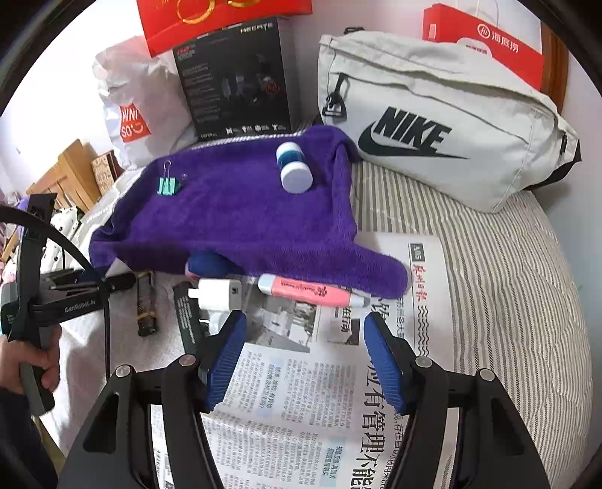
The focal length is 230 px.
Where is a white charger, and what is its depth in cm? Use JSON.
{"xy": [218, 294], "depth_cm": 16.9}
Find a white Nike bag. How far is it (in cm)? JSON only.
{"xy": [433, 128], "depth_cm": 20.5}
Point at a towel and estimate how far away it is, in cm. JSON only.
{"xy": [241, 218], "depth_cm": 25.1}
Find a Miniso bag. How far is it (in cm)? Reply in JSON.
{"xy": [132, 113], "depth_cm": 27.9}
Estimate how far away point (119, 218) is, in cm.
25.8
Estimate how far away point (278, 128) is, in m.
0.386
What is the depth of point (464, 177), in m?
0.217
